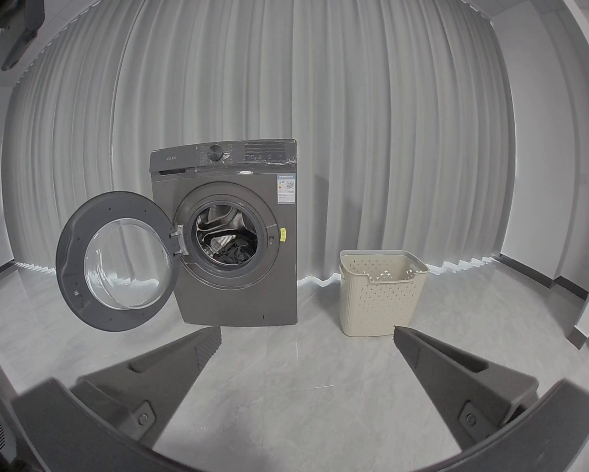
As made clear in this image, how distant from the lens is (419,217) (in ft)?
3.859

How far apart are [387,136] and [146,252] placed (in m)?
1.837

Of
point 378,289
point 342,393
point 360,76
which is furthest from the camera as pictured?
point 360,76

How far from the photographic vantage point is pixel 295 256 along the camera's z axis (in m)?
0.763

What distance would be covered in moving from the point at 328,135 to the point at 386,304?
93.6 centimetres

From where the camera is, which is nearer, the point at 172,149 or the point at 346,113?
the point at 172,149

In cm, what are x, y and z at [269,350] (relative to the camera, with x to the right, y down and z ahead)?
(-11.1, 50.1, 73.5)

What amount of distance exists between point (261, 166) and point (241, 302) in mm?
596

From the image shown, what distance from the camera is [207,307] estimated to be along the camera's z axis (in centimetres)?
81.6

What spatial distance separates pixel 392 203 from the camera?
111.9 centimetres

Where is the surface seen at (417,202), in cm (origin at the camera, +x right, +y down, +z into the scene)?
(86.0, -23.2, 113.7)

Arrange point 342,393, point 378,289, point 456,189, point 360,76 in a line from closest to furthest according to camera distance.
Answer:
point 342,393
point 378,289
point 360,76
point 456,189

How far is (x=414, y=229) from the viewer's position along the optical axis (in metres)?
1.196

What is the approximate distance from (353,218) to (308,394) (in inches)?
38.78

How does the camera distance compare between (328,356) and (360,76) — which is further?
(360,76)

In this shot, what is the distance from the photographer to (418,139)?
3.264 ft

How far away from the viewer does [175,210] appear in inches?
26.60

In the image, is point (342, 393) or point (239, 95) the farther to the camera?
point (239, 95)

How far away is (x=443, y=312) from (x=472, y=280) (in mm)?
640

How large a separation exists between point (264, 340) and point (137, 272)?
1.130 m

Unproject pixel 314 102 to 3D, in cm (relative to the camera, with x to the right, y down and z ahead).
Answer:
(11.3, -78.3, 94.3)

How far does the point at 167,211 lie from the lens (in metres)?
0.673

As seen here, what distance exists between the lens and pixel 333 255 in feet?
4.142
